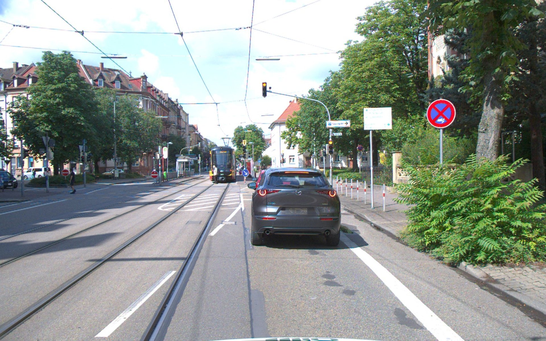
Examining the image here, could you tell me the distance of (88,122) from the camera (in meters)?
54.2

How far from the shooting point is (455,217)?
8.03 metres

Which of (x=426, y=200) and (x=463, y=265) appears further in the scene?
(x=426, y=200)

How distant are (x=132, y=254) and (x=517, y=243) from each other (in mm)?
6489

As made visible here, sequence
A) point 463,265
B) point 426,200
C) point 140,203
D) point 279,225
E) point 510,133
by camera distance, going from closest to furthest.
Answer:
point 463,265 → point 279,225 → point 426,200 → point 510,133 → point 140,203

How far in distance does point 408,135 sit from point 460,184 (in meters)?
15.6

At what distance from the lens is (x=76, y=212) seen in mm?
16802

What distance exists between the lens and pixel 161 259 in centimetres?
767

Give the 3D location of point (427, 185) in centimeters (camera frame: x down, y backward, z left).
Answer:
(36, -953, -311)

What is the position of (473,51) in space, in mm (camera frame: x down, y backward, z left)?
(-2087, -8603, -3666)

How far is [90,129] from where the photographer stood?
48.5 m

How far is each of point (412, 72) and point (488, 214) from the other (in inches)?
1179

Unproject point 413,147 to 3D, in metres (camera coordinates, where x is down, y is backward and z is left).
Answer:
(-0.87, -21.18, -6.25)

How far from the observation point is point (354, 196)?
73.8 feet

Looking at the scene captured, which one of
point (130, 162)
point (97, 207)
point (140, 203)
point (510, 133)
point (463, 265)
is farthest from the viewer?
point (130, 162)

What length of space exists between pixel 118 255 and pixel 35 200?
21381mm

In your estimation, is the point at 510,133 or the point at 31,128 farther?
the point at 31,128

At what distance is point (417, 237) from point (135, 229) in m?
6.78

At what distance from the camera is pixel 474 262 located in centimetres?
733

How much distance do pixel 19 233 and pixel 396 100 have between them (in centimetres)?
2976

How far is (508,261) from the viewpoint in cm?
722

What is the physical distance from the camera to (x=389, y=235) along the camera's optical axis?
1120cm

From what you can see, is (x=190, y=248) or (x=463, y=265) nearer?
(x=463, y=265)
